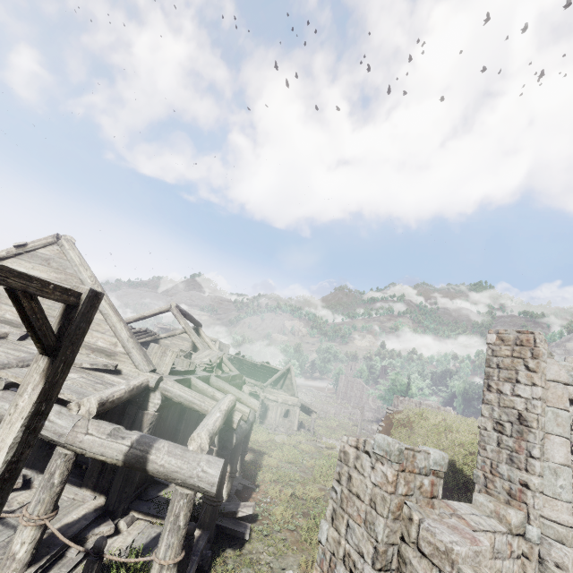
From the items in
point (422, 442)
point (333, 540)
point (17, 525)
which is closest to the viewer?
point (333, 540)

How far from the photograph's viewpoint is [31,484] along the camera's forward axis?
22.5 ft

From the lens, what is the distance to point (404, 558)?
4211 millimetres

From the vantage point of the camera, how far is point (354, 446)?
529 centimetres

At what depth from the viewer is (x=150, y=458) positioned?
5188 millimetres

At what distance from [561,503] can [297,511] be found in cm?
676

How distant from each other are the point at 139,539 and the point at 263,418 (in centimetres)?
2333

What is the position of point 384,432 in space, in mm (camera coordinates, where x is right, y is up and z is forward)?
(5561, -8303, 16250)

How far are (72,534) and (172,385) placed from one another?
3287mm

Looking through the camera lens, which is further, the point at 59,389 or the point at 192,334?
the point at 192,334

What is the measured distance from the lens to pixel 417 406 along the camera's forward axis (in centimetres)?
3131

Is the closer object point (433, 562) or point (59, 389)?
point (59, 389)

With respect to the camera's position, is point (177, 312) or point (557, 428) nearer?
point (557, 428)

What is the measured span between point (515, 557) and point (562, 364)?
21.8ft

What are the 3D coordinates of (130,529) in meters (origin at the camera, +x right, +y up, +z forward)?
(-3.56, -5.54, 6.53)

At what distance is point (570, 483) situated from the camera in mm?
6484

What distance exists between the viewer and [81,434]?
5.32 metres

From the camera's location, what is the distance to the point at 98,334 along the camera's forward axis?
26.9 ft

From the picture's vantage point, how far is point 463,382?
53.3 metres

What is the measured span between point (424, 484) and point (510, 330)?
218 inches

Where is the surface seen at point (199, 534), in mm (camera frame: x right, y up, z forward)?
(-1988, -5657, 6523)

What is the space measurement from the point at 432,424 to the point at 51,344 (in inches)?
638

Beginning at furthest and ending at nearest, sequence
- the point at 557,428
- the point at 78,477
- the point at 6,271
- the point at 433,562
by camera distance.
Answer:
1. the point at 78,477
2. the point at 557,428
3. the point at 433,562
4. the point at 6,271
